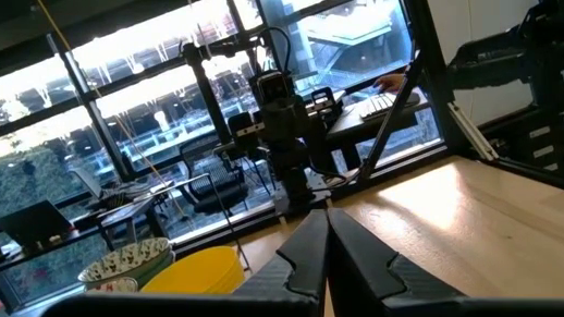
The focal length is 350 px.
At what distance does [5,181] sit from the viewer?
3.210 m

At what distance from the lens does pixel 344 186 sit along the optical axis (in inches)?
30.28

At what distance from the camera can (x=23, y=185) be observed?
3223 mm

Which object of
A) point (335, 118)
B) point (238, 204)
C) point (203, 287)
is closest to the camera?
point (203, 287)

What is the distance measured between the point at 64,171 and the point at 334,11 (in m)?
2.831

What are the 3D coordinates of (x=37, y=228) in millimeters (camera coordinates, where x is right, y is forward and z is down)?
(-1419, 2075, 406)

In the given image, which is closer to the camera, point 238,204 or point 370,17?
point 238,204

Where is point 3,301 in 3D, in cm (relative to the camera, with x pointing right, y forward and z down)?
(-257.4, 330.8, 132.3)

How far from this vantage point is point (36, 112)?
313.1cm

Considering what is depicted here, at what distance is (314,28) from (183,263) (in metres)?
3.051

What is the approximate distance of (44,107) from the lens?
3.129m

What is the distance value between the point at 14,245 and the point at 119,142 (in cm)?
124.8

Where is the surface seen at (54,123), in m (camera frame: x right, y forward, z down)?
(-2.002, 3.160, -0.307)

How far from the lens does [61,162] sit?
321.6 cm

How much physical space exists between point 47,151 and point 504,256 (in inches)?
144.10

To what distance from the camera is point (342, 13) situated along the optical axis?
3.165m

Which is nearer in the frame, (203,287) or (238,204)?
(203,287)

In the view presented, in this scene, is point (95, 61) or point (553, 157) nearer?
point (553, 157)

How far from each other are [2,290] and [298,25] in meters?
3.645

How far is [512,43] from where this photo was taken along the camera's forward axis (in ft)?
2.519

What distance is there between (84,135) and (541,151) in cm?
338.3

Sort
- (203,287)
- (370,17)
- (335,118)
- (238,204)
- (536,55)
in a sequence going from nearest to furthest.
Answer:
(203,287) → (536,55) → (335,118) → (238,204) → (370,17)

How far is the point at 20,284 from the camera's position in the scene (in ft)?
10.825
